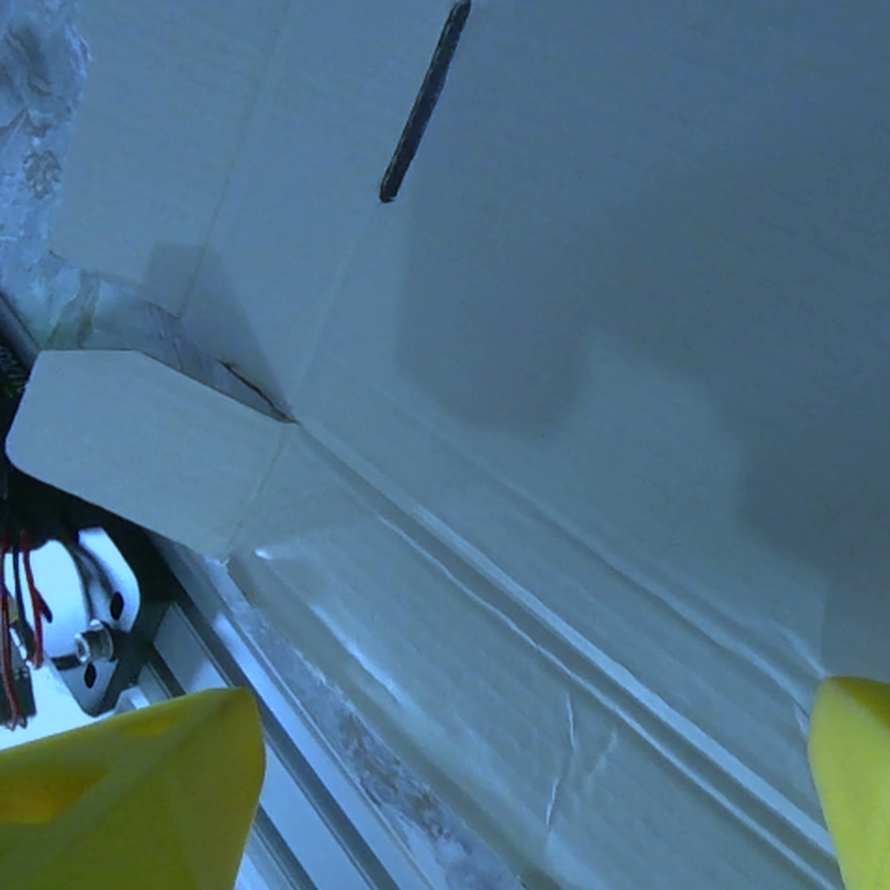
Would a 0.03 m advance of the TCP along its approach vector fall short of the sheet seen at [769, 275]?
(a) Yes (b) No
(a)
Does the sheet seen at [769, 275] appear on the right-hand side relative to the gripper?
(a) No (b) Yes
(b)
